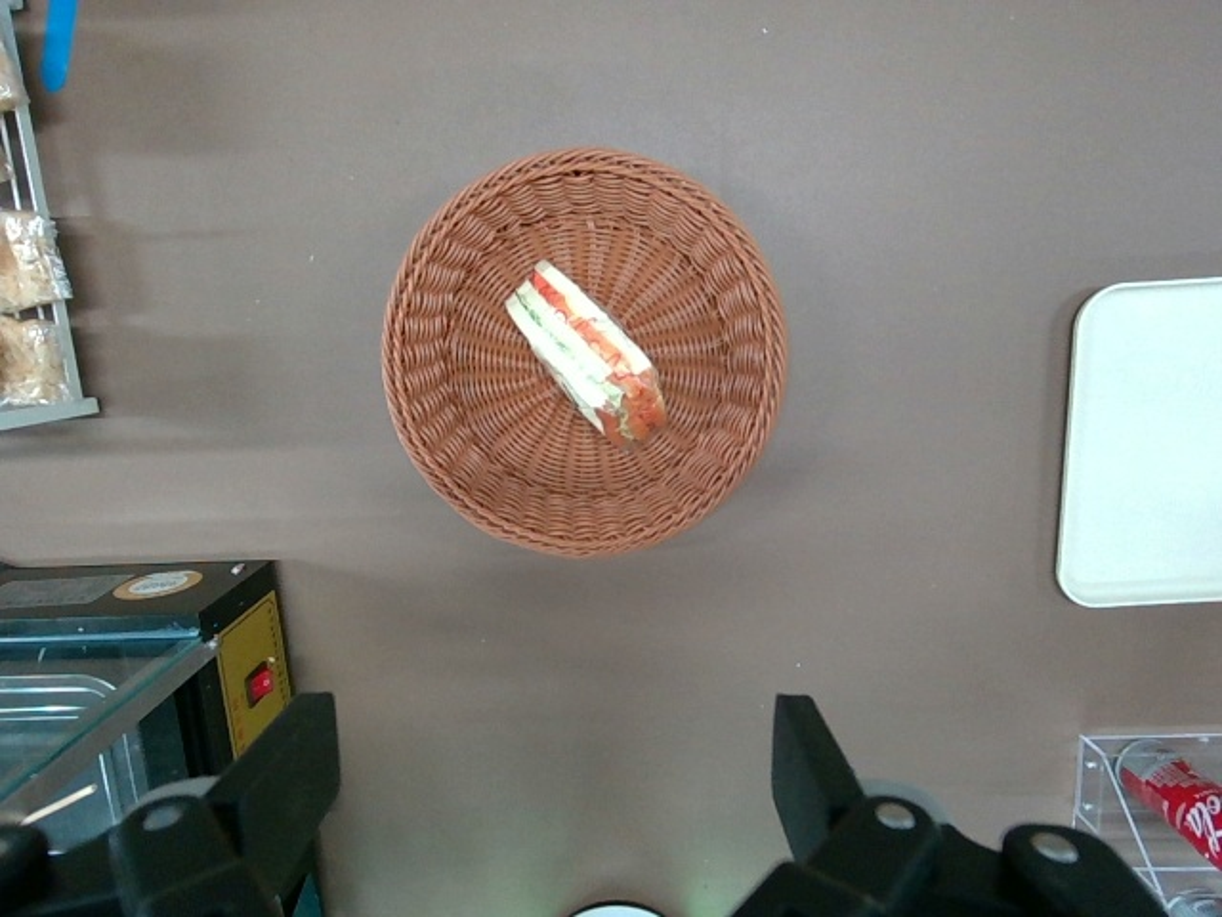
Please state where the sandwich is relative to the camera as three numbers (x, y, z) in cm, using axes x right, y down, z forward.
(-1.8, -7.5, 47.9)

